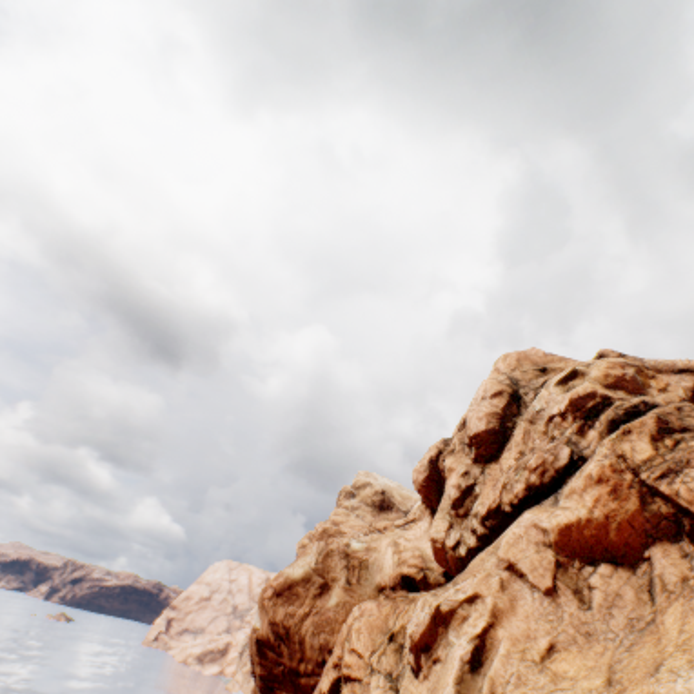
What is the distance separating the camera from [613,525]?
19203mm

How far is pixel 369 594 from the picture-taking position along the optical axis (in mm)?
31734

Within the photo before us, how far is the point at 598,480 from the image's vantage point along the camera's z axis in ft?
65.4

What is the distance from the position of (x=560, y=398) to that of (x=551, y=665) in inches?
425

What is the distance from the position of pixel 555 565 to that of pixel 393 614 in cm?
766

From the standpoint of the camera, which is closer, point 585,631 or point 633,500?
point 585,631

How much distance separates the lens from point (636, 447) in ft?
68.3

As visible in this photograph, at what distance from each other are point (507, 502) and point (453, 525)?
10.9 ft

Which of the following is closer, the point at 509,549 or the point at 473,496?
the point at 509,549

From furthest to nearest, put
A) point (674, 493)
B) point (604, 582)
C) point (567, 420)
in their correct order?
point (567, 420)
point (674, 493)
point (604, 582)

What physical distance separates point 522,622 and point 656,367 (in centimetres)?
1902

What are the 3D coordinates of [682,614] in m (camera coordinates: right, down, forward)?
(10.52, 8.49, 16.71)

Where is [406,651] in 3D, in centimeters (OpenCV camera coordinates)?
(210, 1062, 1910)

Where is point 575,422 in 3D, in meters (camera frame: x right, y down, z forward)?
(9.28, 3.21, 22.57)

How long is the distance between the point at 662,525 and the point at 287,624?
2337 cm

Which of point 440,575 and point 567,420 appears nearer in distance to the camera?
point 567,420

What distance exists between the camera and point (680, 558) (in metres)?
18.5

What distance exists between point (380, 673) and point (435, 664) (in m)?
2.93

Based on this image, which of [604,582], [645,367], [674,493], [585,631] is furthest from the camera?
[645,367]

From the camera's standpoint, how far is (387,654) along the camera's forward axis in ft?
68.2

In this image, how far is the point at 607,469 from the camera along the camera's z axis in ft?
65.6

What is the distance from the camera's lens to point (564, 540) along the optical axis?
19.2m

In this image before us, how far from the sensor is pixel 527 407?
2505cm
